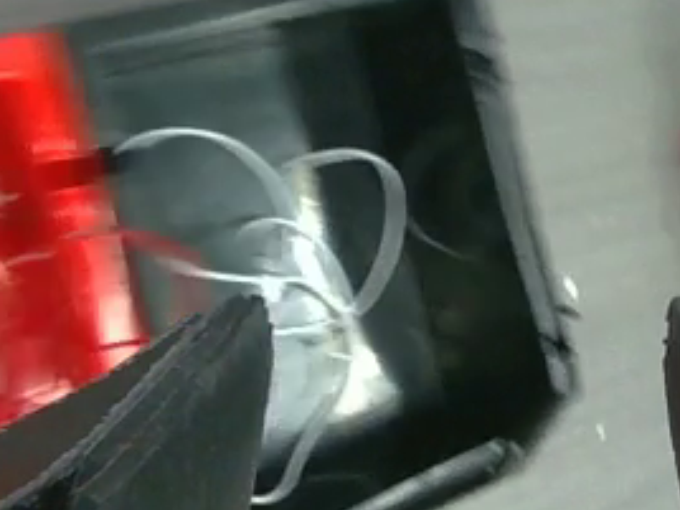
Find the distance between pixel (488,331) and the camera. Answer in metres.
0.330 meters
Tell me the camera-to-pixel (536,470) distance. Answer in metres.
0.395 meters
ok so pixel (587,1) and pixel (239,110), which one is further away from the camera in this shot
pixel (587,1)
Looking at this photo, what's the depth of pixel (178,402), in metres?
0.107 meters
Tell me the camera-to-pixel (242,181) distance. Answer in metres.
0.337 meters
